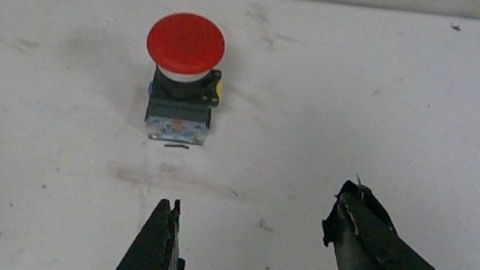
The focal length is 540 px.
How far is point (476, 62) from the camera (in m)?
0.368
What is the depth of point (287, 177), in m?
0.305
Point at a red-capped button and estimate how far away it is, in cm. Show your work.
Pixel: (184, 43)
Opposite edges: (147, 44), (223, 44)
Size in the image = 223 - 147 = 76 px
Physical size: about 3.7 cm
Depth = focal length * physical size / size in the image = 540 * 3.7 / 76 = 26.3 cm
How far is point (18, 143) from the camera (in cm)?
30.6
